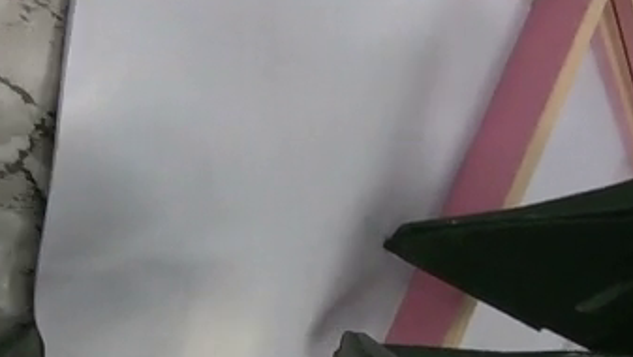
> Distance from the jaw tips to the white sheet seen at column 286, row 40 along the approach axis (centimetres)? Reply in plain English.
Approx. 7.7 cm.
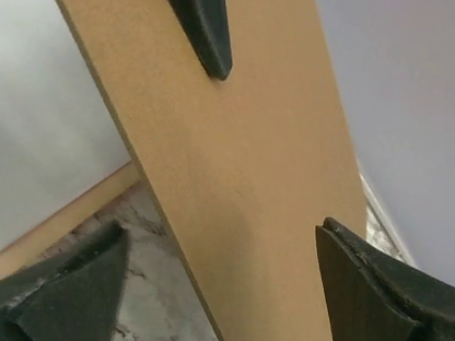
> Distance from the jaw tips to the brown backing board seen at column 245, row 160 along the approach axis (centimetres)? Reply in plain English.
Approx. 4.1 cm.
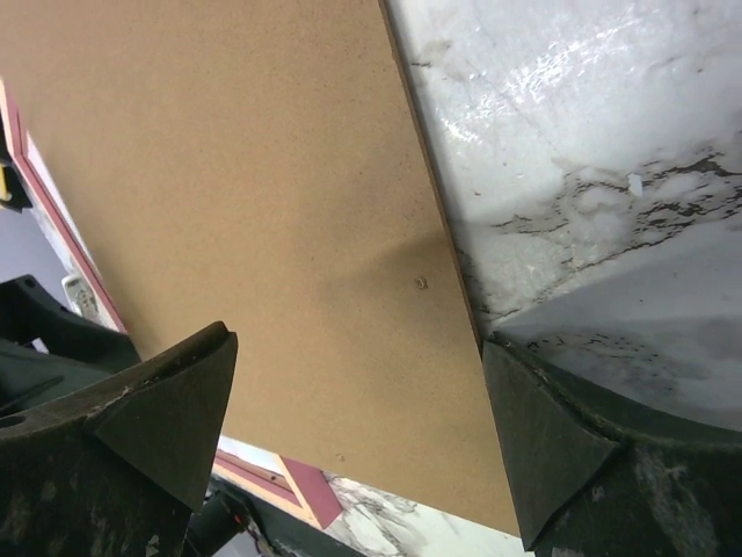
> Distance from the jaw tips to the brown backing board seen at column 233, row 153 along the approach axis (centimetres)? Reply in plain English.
Approx. 8.1 cm.
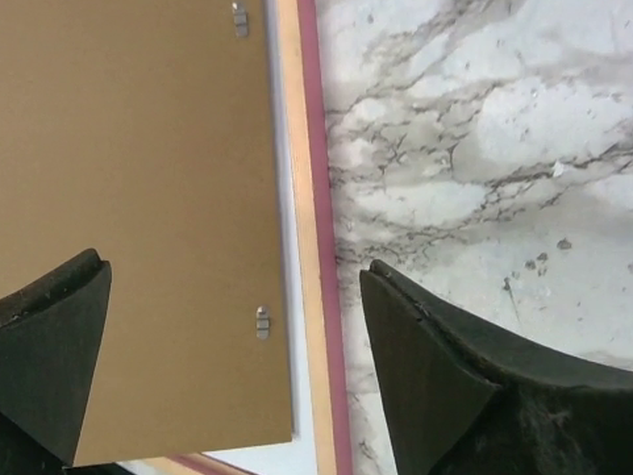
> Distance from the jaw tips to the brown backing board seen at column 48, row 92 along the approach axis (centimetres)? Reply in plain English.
Approx. 18.1 cm.
